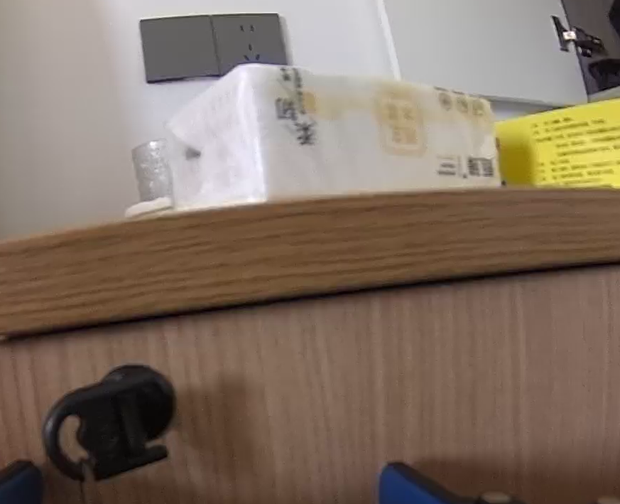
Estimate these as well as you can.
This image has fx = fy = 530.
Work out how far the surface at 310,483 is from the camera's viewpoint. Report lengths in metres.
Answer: Measured from the camera, the surface at 310,483 is 0.149 m away.
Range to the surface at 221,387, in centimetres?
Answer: In camera coordinates, the surface at 221,387 has a depth of 14.3 cm.
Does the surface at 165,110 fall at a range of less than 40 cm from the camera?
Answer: no
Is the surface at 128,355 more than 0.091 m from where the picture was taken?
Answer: yes
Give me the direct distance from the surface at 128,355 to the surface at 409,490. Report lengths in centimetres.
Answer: Measured in 3D, the distance from the surface at 128,355 to the surface at 409,490 is 8.3 cm.
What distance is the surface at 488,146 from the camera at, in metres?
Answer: In camera coordinates, the surface at 488,146 has a depth of 0.246 m.
